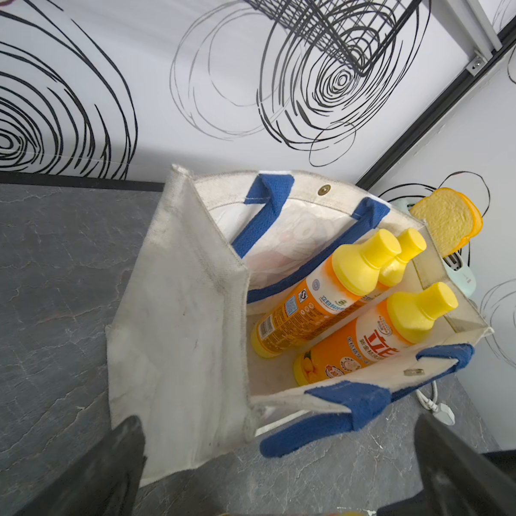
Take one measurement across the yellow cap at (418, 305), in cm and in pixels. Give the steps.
Physical size ≈ 6.2 cm
Edges: (395, 327), (443, 283)
Apparent size = √((443 − 395)² + (327 − 283)²) = 65 px
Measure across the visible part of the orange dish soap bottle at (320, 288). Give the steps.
Physical size ≈ 5.1 cm
Edges: (308, 275), (341, 311)
Apparent size = √((341 − 308)² + (311 − 275)²) = 49 px
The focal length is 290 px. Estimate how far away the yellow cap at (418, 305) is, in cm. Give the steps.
Distance from the camera = focal length × physical size / apparent size = 290 × 6.2 / 65 = 27.7 cm
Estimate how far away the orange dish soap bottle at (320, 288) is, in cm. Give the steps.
Distance from the camera = focal length × physical size / apparent size = 290 × 5.1 / 49 = 30.2 cm
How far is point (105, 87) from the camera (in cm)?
36.0
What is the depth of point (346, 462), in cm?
40.0
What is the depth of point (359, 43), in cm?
46.6
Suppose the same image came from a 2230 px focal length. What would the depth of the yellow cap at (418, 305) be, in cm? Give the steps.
Distance from the camera = focal length × physical size / apparent size = 2230 × 6.2 / 65 = 212.7 cm
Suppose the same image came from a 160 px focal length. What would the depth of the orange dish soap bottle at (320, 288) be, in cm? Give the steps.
Distance from the camera = focal length × physical size / apparent size = 160 × 5.1 / 49 = 16.7 cm
